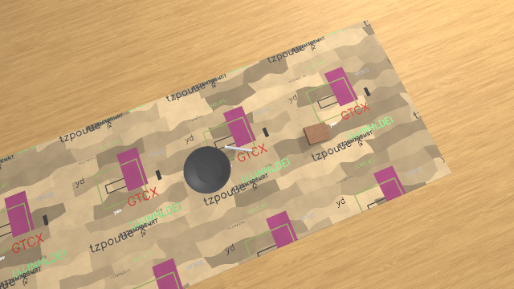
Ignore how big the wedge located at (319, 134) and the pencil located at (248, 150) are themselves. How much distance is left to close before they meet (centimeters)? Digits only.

17

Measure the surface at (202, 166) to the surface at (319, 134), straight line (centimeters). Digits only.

39

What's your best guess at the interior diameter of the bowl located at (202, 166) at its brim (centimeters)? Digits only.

14

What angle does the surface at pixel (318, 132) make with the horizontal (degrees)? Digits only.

15

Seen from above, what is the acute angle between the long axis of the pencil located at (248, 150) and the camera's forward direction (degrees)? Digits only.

80

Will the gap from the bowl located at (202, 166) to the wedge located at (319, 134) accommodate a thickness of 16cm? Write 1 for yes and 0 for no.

1

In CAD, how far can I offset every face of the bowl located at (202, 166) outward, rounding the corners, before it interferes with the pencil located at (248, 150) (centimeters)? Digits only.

3

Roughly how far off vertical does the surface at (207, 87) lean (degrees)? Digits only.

90

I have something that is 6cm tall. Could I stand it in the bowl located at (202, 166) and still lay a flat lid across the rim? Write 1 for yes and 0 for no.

0

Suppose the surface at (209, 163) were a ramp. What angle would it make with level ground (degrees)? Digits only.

0

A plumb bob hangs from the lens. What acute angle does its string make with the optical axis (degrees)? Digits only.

12

